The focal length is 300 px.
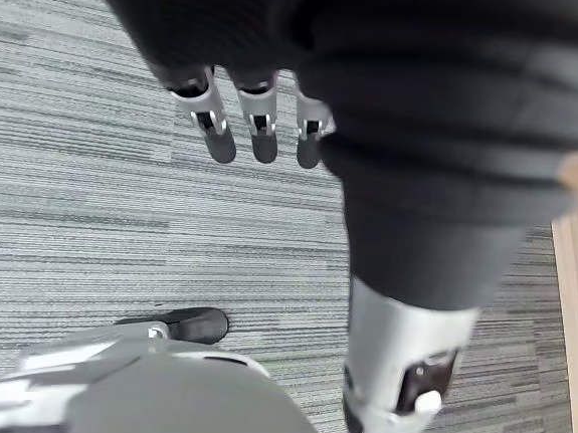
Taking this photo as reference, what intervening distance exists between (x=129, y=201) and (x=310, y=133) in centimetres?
51.7

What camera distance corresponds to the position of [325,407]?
2.027 ft

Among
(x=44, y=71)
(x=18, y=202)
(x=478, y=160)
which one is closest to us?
(x=478, y=160)

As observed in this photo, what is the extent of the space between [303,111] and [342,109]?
0.329 feet

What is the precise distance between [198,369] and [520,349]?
969 mm

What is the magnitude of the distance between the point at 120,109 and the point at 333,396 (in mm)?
710

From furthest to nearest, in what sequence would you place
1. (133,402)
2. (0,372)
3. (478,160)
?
(0,372) → (133,402) → (478,160)

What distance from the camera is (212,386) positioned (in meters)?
0.127

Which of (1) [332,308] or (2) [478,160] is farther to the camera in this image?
(1) [332,308]

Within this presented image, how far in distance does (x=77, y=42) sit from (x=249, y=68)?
72.7 cm

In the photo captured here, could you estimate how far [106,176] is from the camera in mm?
579

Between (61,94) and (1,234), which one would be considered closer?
(1,234)

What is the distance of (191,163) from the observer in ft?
2.047

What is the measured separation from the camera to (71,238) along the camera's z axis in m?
0.549

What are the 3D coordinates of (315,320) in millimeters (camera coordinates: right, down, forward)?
(56, 221, 640)

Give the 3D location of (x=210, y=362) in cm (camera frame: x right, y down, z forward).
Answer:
(-3.7, 6.9, 14.7)

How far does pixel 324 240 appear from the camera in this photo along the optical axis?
2.207 feet

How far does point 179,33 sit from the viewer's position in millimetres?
63

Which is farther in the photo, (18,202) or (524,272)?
(524,272)

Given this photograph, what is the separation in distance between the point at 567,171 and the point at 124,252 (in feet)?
3.289

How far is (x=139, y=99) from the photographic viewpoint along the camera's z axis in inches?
24.25

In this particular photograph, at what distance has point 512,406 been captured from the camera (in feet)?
2.459

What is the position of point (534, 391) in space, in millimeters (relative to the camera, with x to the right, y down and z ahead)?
(661, 471, 775)
